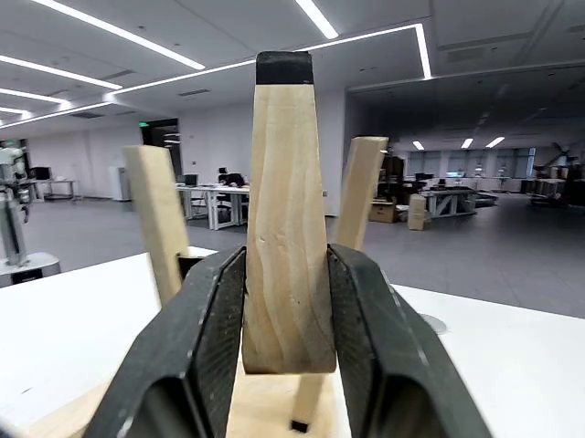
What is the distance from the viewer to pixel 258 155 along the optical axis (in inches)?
3.88

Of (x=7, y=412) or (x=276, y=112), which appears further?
(x=7, y=412)

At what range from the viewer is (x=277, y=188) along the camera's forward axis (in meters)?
0.097

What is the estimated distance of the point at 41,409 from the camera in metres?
0.252

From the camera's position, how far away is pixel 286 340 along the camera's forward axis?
0.086 metres

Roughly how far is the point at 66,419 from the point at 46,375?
0.117 m

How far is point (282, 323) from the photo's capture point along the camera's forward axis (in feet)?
0.286

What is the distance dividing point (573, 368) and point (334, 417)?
0.284 meters

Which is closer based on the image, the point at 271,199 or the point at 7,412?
the point at 271,199

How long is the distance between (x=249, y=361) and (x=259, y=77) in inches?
4.01

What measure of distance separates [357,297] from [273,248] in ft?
0.117

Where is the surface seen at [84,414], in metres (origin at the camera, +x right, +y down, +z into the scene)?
(-0.165, 0.144, 0.223)

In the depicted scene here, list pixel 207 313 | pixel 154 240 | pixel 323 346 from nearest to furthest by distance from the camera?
1. pixel 207 313
2. pixel 323 346
3. pixel 154 240

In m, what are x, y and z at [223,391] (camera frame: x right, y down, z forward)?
(-0.016, 0.039, 0.070)

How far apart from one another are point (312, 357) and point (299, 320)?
0.011 meters

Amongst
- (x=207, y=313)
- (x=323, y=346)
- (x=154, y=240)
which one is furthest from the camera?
(x=154, y=240)

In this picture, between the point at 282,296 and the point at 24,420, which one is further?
the point at 24,420

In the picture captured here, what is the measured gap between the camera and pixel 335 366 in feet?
0.279

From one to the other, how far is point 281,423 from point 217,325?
0.186m

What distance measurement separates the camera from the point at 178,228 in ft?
0.791

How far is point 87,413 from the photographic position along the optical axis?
0.737 feet

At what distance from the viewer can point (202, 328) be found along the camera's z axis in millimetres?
61

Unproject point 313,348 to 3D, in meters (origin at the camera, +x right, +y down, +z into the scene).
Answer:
(0.008, 0.034, 0.086)
